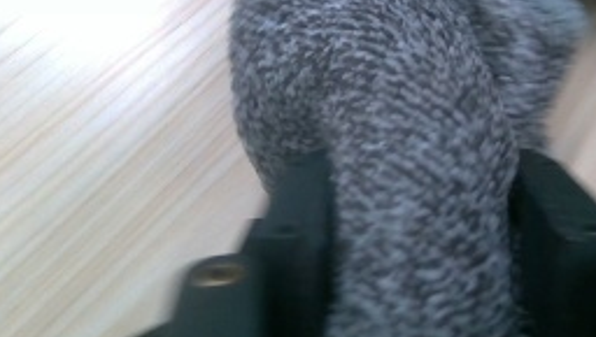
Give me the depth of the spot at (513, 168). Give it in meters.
Approx. 0.084 m.
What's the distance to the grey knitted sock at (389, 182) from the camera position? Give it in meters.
Approx. 0.078 m.
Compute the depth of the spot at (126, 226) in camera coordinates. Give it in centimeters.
Approx. 14.6 cm.
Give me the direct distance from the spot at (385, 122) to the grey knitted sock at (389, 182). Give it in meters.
Approx. 0.011 m.
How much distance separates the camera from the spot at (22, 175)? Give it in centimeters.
Approx. 15.9 cm.
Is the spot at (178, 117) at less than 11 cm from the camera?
No.
